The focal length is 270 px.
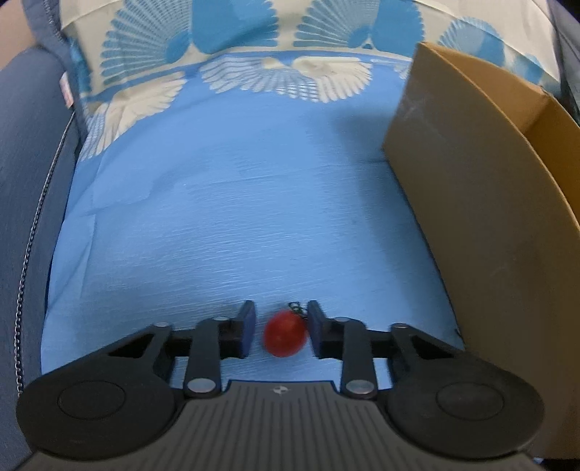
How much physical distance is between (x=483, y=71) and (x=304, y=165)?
9.05 inches

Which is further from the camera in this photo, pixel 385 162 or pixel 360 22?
pixel 360 22

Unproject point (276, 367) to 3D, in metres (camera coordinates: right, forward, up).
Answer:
(-0.005, 0.169, -0.085)

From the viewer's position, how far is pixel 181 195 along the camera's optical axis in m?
0.230

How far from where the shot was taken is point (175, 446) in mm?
38

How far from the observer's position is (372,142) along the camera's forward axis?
0.277m

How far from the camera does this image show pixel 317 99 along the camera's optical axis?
302mm

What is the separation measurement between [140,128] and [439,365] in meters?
0.352

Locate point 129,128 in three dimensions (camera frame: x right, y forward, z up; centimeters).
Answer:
(-19.2, 27.6, 14.2)

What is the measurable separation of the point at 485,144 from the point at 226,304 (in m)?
0.215

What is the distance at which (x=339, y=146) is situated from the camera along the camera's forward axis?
27.0cm

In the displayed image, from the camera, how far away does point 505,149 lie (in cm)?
11.7

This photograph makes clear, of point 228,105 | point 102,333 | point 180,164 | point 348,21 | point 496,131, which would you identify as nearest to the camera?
point 496,131

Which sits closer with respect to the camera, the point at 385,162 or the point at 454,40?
the point at 385,162

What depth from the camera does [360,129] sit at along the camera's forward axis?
0.934 ft

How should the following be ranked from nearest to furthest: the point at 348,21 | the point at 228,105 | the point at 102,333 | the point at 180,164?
the point at 102,333, the point at 180,164, the point at 228,105, the point at 348,21

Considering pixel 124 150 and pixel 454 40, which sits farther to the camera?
pixel 454 40

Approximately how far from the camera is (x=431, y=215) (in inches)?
8.21

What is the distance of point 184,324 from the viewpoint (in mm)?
180

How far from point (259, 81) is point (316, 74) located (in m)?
0.082

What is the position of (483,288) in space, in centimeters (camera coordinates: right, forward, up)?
(14.5, 15.4, -3.4)

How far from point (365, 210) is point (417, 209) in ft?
0.167

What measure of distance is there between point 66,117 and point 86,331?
291 millimetres
